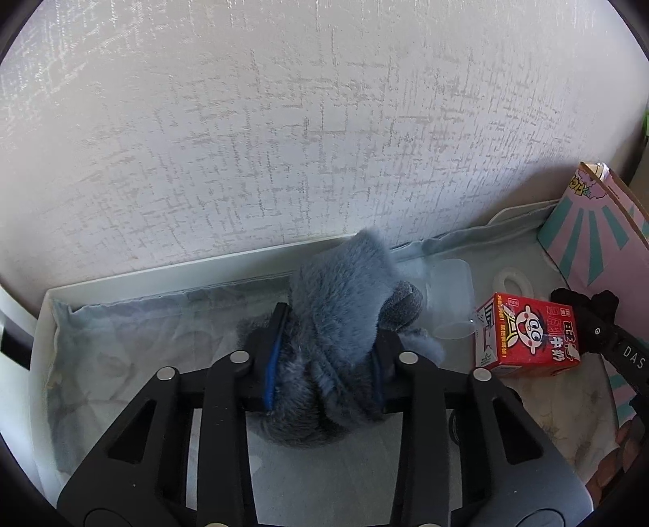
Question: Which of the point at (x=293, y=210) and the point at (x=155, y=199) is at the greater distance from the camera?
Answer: point at (x=293, y=210)

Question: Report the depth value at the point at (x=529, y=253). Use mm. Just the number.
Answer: 196

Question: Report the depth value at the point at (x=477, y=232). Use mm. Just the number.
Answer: 198

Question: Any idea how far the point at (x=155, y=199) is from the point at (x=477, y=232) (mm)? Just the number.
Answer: 247

